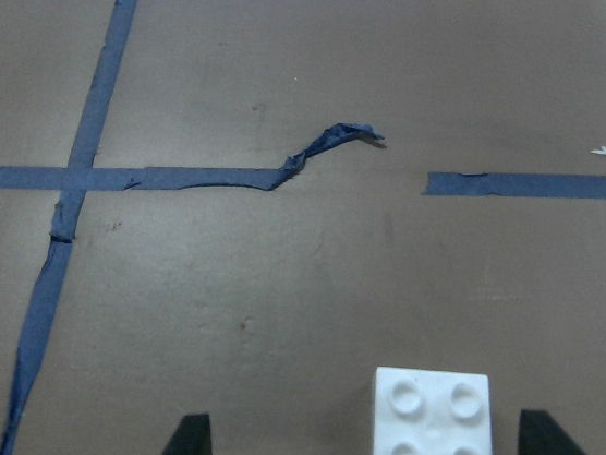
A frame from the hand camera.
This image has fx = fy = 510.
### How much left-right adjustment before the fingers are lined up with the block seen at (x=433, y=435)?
1.8 centimeters right.

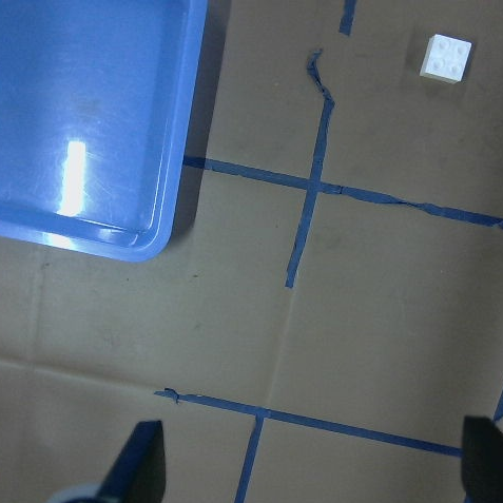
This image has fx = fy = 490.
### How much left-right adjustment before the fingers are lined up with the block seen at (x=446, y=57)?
13.2 centimeters right.

